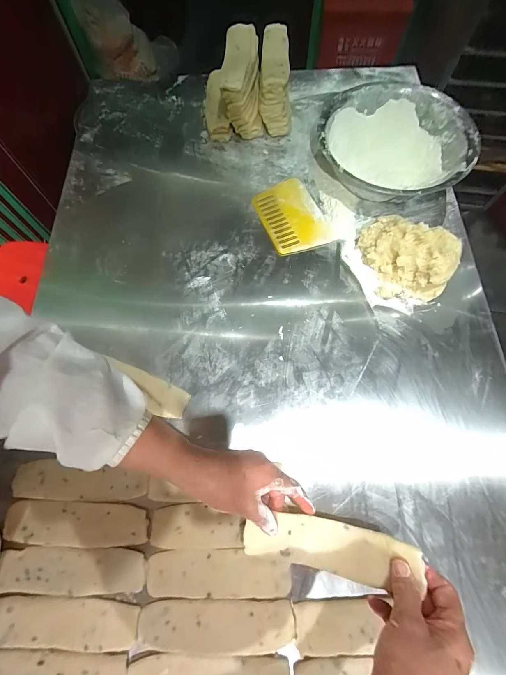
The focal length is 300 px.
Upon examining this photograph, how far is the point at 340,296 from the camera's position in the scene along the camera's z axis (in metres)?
0.535

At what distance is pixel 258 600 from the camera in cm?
38.8

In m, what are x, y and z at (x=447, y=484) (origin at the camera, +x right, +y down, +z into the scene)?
(0.280, 0.211, 0.435)

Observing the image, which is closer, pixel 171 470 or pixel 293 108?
pixel 171 470

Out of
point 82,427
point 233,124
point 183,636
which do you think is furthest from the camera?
point 233,124

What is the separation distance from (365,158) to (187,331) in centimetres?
51.0

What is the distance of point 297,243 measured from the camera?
57.4 centimetres

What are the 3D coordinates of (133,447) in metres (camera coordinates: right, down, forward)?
(-0.117, 0.109, 0.298)

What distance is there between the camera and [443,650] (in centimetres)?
24.6

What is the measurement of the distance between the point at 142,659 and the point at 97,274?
57.1 cm

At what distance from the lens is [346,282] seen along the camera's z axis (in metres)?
0.547

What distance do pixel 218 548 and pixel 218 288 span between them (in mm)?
397

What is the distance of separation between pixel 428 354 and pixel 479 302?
0.467 feet

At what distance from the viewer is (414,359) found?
49.1 centimetres

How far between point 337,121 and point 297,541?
727 millimetres

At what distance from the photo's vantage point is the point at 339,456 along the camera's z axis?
45.2 centimetres

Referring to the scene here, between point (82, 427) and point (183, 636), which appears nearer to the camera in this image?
point (82, 427)

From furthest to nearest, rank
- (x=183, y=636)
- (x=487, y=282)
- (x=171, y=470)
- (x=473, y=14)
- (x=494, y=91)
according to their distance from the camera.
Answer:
(x=487, y=282), (x=494, y=91), (x=473, y=14), (x=183, y=636), (x=171, y=470)

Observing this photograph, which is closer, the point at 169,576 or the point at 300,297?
the point at 169,576

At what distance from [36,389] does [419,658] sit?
0.378 m

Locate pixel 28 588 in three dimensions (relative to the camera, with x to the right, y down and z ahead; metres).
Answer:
(-0.293, 0.327, 0.395)

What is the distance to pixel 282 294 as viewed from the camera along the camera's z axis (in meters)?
0.539

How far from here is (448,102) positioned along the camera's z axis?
0.577 m
